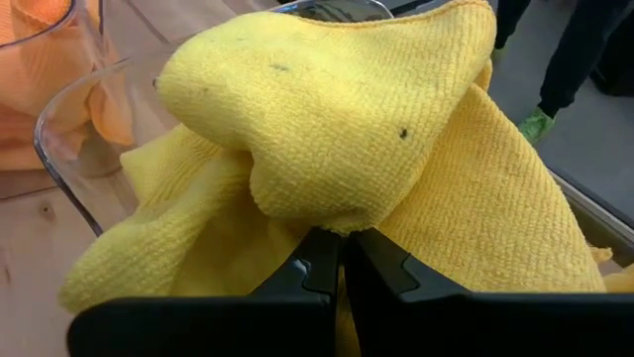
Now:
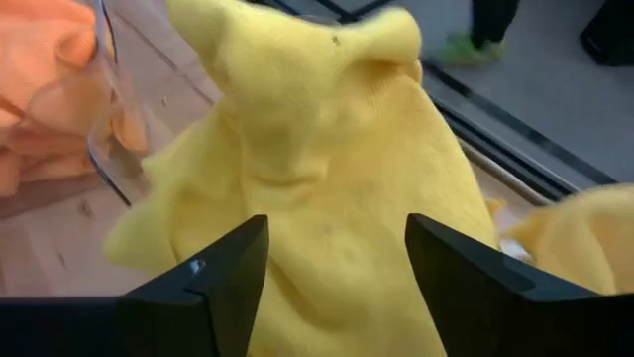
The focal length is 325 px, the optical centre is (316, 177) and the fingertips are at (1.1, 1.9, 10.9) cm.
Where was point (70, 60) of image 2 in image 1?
[33, 15]
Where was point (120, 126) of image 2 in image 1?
[99, 112]
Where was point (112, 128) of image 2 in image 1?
[89, 113]
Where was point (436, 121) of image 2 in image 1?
[507, 131]
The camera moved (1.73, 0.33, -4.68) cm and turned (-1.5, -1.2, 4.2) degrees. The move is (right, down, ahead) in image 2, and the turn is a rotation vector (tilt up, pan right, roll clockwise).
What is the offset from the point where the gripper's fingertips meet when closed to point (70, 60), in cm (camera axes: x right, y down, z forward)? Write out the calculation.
In image 1: (33, 15)
Lens distortion: small
Without the rotation = (33, 15) rotated by (1.5, 1.2, -4.2) degrees = (30, 28)
Parallax in x = 30 - 70 = -40 px
Pixels from centre = 30 - 316 = -286 px
Depth = (focal length * move right - pixels from centre * move ahead) / parallax = (325 * 1.73 - (-286) * (-4.68)) / (-40) = (562.25 - 1338.48) / (-40) = -776.23 / (-40) = 19.4 cm
Right of the camera ≈ -14.9 cm
Down from the camera ≈ -7.1 cm
Offset = (right, down, depth) - fingertips = (-14.9, -7.1, 19.4) - (1.1, 1.9, 10.9) = (-16.0, -9.0, 8.5) cm
If I closed now, would that point be between the fingertips? no
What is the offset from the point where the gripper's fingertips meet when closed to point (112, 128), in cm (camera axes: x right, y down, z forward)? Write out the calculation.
In image 1: (89, 113)
Lens distortion: small
Without the rotation = (89, 113) rotated by (1.5, 1.2, -4.2) degrees = (94, 122)
Parallax in x = 94 - 112 = -18 px
Pixels from centre = 94 - 316 = -222 px
Depth = (focal length * move right - pixels from centre * move ahead) / parallax = (325 * 1.73 - (-222) * (-4.68)) / (-18) = (562.25 - 1038.96) / (-18) = -476.71 / (-18) = 26.5 cm
Right of the camera ≈ -16.8 cm
Down from the camera ≈ -4.1 cm
Offset = (right, down, depth) - fingertips = (-16.8, -4.1, 26.5) - (1.1, 1.9, 10.9) = (-17.9, -6.0, 15.6) cm
If I closed now, would that point be between the fingertips? no
